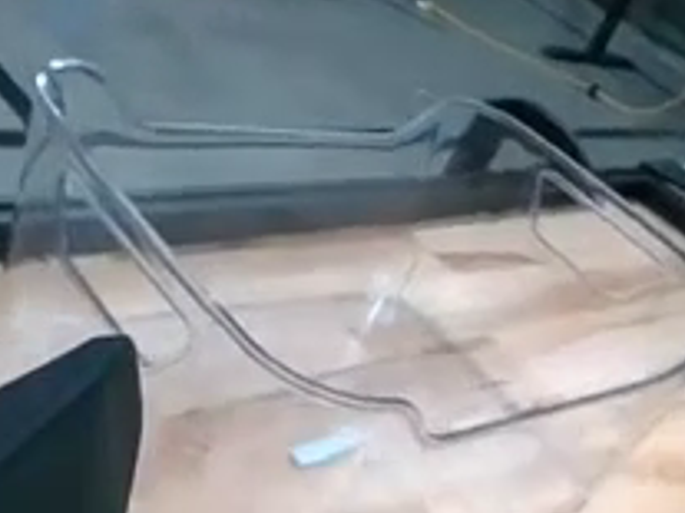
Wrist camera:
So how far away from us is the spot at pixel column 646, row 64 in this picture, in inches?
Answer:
200.9 inches
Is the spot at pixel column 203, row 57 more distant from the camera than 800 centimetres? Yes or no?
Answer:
no
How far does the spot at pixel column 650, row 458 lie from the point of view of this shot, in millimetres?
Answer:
514 millimetres
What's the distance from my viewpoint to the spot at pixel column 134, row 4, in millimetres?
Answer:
3204 millimetres
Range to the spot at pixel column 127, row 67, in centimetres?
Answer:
282.7 centimetres
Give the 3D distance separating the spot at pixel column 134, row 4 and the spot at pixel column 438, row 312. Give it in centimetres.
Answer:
285.3 centimetres
